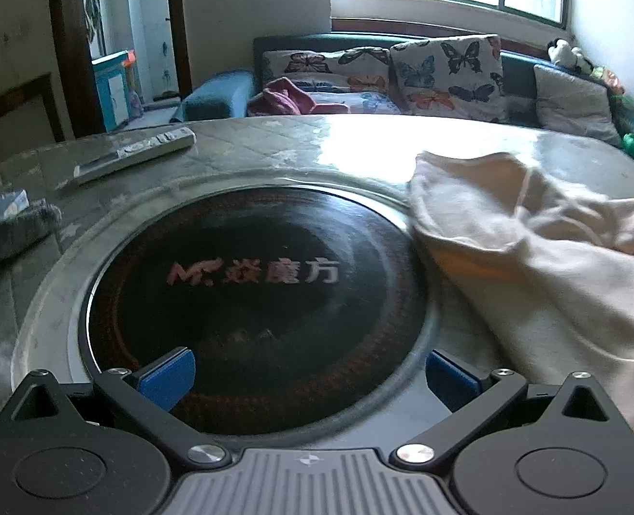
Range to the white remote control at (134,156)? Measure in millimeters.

367 mm

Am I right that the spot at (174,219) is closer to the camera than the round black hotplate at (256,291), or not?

No

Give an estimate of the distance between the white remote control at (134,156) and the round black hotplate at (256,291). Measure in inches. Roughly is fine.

11 in

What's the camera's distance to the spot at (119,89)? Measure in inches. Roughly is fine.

104 in

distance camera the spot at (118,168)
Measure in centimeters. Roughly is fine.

36 cm

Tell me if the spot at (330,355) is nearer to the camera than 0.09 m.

No

